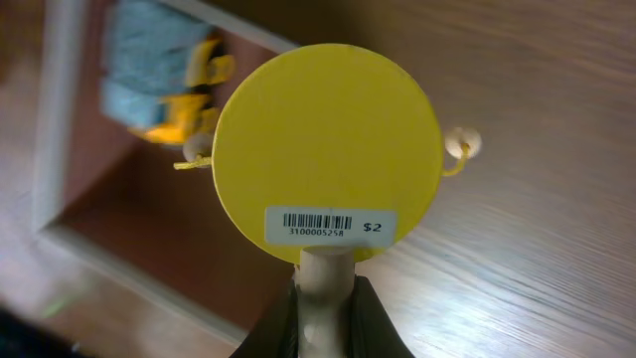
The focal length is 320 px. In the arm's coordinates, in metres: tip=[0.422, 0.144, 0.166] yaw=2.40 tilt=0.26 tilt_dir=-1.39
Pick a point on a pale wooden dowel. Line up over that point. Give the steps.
Pale wooden dowel: at (325, 273)
Spot straight below the gripper: (314, 296)
Error right in the image ≈ 0.007 m
Error up in the image ≈ 0.020 m
Image right, in the arm's axes = (cos(yaw), sin(yaw)) = (cos(2.40), sin(2.40)) = (-0.737, 0.675)
Image up, in the arm's axes = (-sin(yaw), cos(yaw)) = (-0.675, -0.737)
Move = error right × image right + error up × image up = 0.007 × (-0.737, 0.675) + 0.020 × (-0.675, -0.737) = (-0.019, -0.010) m
Target = tip + move = (0.422, 0.144) + (-0.019, -0.010) = (0.403, 0.134) m
Distance to move = √((-0.019)² + (-0.010)²) = 0.021 m
Lined up already (within 0.02 m)? 0.021 ≥ 0.02, so no
